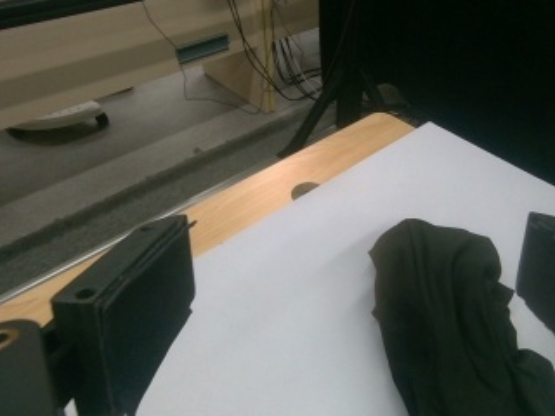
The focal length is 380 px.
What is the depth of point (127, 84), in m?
1.260
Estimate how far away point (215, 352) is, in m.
0.346
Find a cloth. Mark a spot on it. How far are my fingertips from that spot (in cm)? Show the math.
Where the fingertips would meet: at (346, 233), depth ≈ 11.4 cm
Cloth: at (453, 319), depth ≈ 26.4 cm
Ahead = object depth - fingertip depth = 26.4 - 11.4 = 15.0 cm
Right of the fingertips ≈ 8.8 cm
Down from the fingertips ≈ 7.1 cm
Distance = √(ahead² + right² + down²) = √(15.0² + 8.8² + 7.1²) = 18.8 cm
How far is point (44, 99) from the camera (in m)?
1.128
